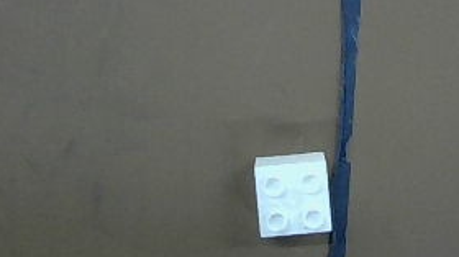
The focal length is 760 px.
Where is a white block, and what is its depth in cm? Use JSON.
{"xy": [290, 180], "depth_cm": 33.8}
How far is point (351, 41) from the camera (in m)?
0.350
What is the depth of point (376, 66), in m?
0.351
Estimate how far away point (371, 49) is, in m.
0.351
